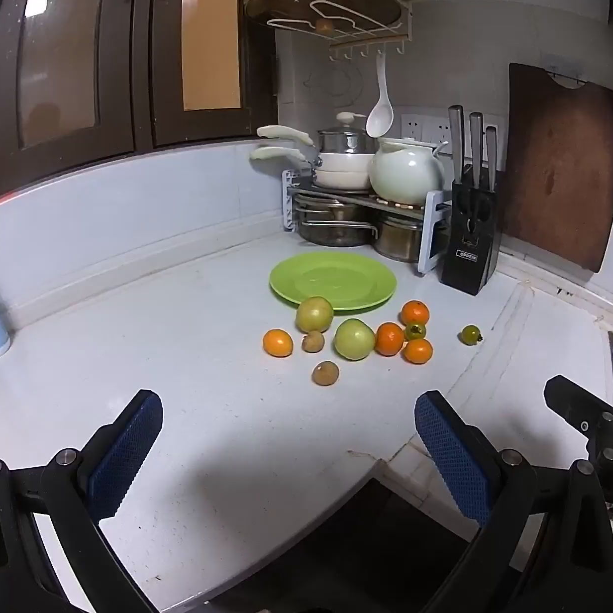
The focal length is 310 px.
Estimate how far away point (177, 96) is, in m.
0.556
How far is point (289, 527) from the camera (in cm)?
19.9
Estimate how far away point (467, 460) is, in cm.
6.8
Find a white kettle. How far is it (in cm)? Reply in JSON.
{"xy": [406, 168], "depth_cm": 49.8}
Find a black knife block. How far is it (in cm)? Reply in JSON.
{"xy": [472, 252], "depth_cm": 48.1}
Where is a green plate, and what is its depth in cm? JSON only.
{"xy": [351, 280], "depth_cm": 55.3}
